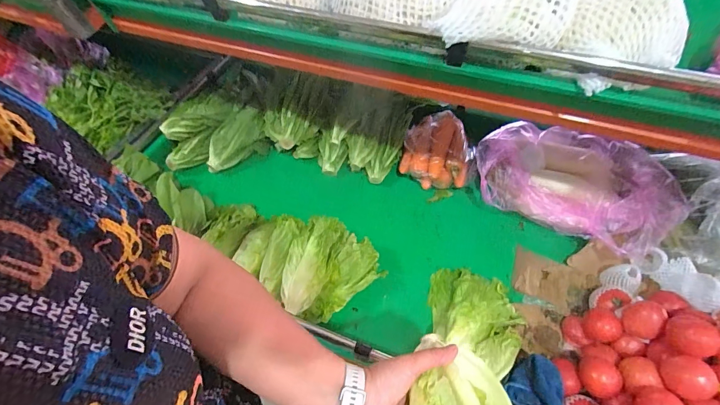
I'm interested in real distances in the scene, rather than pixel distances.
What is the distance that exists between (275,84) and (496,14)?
846 millimetres

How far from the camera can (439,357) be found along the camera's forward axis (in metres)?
0.380

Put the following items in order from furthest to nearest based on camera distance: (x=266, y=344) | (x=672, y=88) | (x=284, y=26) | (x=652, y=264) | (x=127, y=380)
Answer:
(x=652, y=264)
(x=284, y=26)
(x=672, y=88)
(x=266, y=344)
(x=127, y=380)

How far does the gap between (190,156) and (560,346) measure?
3.477ft

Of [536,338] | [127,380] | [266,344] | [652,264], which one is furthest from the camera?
[652,264]

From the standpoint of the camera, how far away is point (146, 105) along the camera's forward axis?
111.2 cm

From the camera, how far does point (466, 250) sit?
111.1 cm

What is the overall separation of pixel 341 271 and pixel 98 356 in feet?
1.936

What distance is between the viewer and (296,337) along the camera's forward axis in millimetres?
353

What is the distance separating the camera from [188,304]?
1.164 ft

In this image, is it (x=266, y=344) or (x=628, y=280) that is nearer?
(x=266, y=344)

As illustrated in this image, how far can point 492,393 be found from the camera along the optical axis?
1.326 feet

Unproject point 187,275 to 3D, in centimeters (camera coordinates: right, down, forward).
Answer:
(-17.7, 7.5, 36.3)

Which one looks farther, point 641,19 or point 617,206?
point 617,206

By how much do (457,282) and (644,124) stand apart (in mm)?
455

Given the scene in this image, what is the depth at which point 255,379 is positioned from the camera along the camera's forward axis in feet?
1.122

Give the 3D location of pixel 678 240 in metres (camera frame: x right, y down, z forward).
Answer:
(0.751, 0.089, 0.832)

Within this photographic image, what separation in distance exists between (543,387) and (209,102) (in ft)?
3.680

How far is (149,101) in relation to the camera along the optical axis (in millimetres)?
1140

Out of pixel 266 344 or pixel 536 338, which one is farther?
pixel 536 338

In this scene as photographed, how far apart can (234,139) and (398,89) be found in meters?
0.596

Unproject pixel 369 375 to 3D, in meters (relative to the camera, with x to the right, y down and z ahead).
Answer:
(0.009, 0.174, 0.355)

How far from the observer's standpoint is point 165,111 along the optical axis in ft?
3.675
